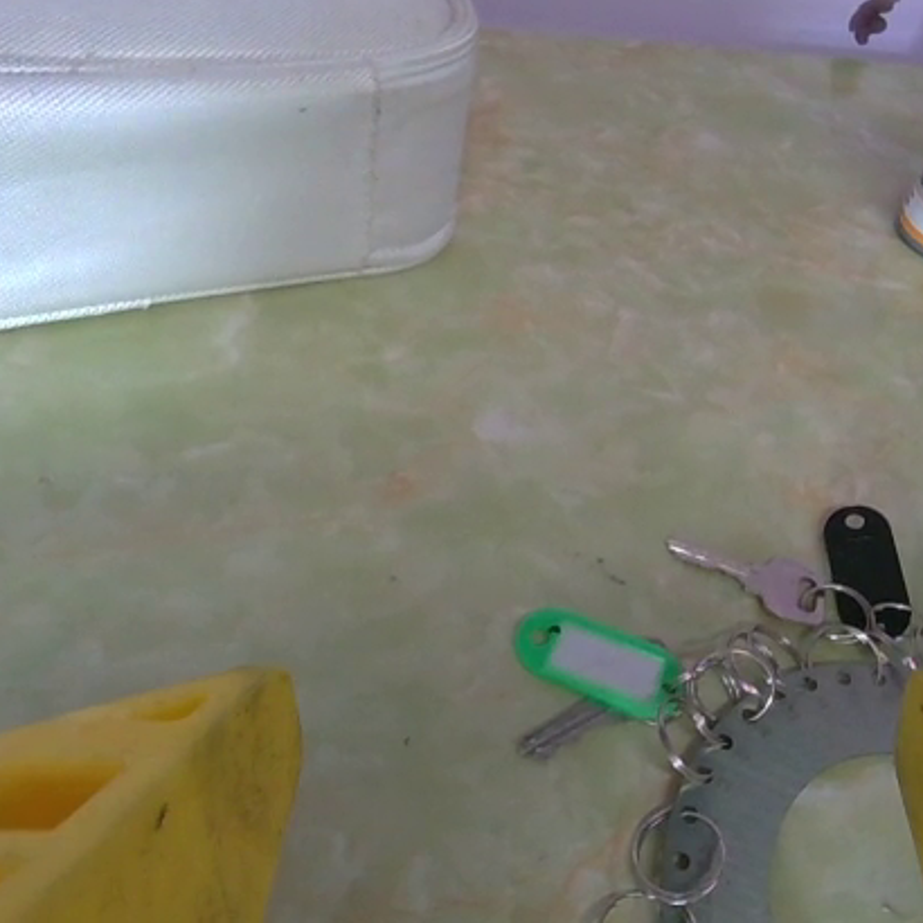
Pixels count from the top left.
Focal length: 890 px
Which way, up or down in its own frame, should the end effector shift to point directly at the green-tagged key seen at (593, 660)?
down
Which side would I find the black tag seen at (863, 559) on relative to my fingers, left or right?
right
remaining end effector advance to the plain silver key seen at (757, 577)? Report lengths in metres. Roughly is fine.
0.15
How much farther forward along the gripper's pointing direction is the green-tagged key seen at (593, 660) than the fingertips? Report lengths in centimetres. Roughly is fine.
11
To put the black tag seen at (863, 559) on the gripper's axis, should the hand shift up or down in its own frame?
down
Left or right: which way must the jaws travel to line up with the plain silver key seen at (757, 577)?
right
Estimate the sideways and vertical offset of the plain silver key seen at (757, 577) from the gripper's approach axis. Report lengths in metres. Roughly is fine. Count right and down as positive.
[0.05, 0.12]
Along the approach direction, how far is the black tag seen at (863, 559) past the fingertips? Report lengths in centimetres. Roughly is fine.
16
